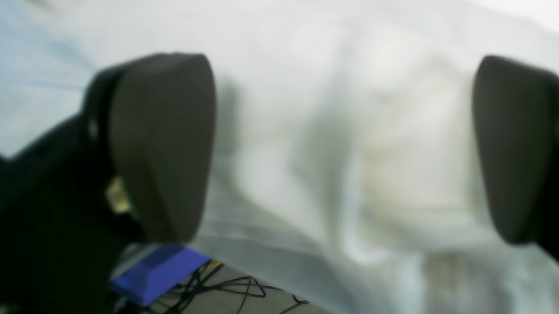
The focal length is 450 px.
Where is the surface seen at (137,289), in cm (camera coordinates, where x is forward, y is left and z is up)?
(40.4, 11.4, -10.8)

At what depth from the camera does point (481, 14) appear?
13.9 centimetres

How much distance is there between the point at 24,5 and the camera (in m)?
0.208

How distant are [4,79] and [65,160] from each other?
0.182 m

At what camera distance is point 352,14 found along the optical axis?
0.502ft

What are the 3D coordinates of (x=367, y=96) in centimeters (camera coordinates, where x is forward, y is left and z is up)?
(14.9, -3.0, 2.0)

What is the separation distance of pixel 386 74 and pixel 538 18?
0.174 feet

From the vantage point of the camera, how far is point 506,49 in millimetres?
139

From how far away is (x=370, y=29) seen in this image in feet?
0.492

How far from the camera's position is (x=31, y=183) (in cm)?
6.8

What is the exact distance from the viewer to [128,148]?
7.8cm

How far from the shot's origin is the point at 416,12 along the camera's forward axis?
0.146m

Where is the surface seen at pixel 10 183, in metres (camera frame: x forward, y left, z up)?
(0.068, 0.037, -0.003)

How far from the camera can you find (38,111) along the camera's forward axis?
0.217 meters
